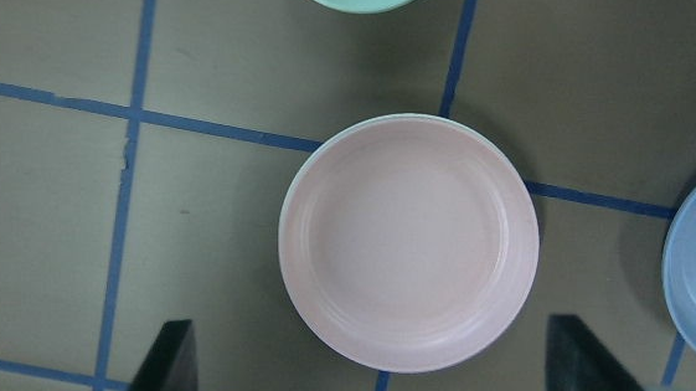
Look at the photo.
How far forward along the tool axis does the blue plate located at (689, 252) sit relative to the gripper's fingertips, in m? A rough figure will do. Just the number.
0.31

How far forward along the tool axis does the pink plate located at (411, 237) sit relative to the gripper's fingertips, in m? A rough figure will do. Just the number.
0.31

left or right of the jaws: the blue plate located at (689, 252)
right

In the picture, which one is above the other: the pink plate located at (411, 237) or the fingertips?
the pink plate located at (411, 237)

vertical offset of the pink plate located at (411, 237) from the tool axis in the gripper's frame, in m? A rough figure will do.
down by 0.07

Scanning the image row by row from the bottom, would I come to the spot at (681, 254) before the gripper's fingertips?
no

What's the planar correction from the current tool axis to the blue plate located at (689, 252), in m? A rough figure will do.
right by 0.30, down by 0.08

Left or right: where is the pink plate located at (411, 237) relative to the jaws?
right

